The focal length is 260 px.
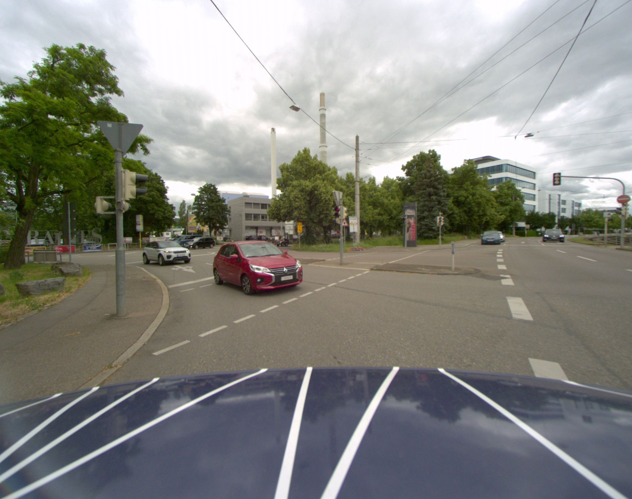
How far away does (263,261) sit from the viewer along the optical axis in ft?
24.0

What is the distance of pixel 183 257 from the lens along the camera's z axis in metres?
16.8

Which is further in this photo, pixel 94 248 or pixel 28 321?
pixel 94 248

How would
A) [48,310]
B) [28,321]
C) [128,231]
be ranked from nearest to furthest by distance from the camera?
[28,321], [48,310], [128,231]

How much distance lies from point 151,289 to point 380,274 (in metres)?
8.42

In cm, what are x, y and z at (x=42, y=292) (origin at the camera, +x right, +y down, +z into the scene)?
(-750, 116, 686)

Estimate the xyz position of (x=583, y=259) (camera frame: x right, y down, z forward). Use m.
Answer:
(12.32, 0.45, 12.14)

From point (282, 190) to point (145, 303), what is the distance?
2931 centimetres

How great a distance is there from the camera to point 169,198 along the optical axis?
46.0m

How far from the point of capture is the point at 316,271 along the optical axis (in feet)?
39.5

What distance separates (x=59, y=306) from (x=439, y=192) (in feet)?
116

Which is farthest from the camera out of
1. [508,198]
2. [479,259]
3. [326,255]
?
[508,198]

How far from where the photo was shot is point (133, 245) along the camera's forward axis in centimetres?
4031

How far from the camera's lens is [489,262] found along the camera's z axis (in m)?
12.2

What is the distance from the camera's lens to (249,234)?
75546 millimetres

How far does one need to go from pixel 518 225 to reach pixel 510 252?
3144 inches

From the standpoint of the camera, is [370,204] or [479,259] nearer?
[479,259]

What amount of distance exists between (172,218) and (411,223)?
1432 inches

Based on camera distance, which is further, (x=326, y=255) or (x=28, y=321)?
(x=326, y=255)

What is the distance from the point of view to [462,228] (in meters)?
52.6

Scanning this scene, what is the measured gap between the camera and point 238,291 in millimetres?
7357

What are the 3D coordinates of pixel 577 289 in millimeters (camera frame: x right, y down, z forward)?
(6339, 953, 6420)

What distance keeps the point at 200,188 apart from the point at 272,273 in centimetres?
4849
